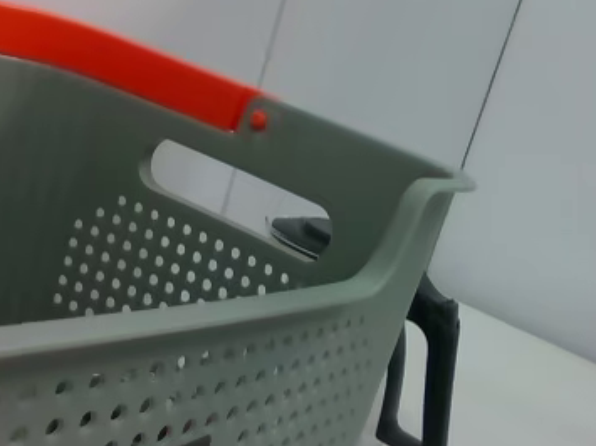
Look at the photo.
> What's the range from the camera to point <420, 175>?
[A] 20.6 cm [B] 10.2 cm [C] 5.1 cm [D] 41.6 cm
[D]
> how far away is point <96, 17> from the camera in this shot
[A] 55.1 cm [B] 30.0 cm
[A]
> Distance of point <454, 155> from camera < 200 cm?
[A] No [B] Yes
[B]
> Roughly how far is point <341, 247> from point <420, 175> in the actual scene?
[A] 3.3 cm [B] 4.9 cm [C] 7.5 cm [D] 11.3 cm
[B]
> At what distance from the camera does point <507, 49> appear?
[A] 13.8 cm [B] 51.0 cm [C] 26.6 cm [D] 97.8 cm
[D]
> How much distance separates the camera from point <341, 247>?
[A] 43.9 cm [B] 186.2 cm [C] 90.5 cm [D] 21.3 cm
[A]
